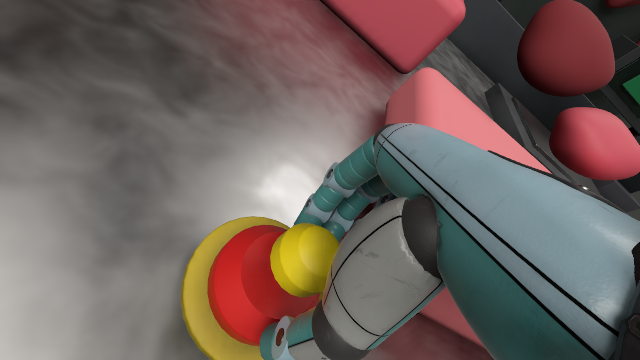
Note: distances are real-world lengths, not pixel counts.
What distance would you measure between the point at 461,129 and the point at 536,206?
30.6 centimetres

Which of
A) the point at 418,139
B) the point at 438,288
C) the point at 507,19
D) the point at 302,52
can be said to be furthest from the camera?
the point at 507,19

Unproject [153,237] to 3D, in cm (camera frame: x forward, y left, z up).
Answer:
(18.7, 11.3, -3.9)

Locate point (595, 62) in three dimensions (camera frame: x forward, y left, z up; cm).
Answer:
(65.0, -64.7, 27.6)

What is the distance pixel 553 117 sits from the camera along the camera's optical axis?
1.20m

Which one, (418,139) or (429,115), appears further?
(429,115)

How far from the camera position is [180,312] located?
0.574ft

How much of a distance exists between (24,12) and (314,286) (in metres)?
0.30

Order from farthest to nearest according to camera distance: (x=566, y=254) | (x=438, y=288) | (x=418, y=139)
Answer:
(x=418, y=139) → (x=438, y=288) → (x=566, y=254)

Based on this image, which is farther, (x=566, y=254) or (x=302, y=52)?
(x=302, y=52)

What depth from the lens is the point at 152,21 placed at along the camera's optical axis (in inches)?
11.14

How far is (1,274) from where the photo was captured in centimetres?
14.1

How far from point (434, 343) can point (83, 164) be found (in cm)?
33.7

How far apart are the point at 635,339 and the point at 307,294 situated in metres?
0.13

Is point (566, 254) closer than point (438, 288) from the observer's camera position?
Yes

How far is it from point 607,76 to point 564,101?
561 millimetres

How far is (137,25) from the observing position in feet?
0.89

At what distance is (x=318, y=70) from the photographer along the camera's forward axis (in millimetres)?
417

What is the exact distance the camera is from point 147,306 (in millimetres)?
167

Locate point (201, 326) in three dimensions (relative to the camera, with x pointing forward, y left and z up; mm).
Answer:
(169, 72, -90)

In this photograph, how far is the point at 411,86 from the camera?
15.67 inches

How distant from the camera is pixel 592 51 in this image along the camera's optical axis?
641mm

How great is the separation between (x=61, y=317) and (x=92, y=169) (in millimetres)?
92
